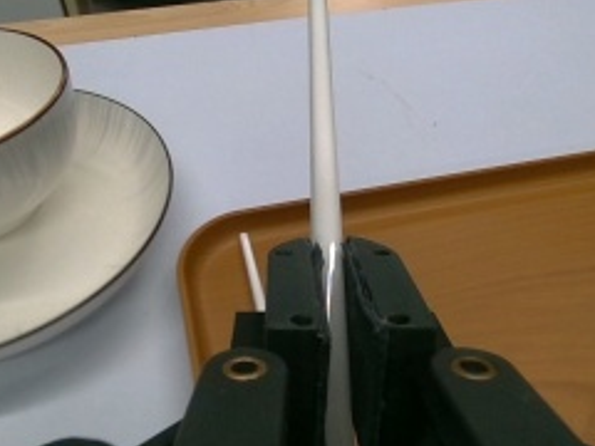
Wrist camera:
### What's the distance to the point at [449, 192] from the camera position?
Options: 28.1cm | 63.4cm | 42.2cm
28.1cm

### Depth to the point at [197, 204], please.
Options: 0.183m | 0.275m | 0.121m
0.275m

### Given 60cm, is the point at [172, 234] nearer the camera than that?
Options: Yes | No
Yes

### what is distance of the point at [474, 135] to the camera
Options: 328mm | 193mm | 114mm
328mm

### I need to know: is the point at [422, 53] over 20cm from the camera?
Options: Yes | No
Yes

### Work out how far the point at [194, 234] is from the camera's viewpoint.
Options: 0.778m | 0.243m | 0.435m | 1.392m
0.243m

